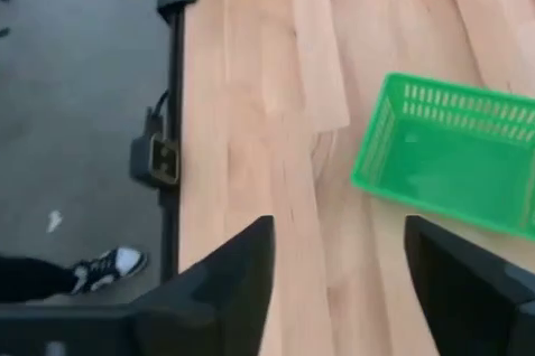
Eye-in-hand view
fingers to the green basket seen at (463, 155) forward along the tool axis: 229 mm
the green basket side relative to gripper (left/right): right
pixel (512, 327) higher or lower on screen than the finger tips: lower
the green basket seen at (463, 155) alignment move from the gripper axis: right by 134 mm and down by 53 mm
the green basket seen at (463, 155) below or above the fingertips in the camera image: above
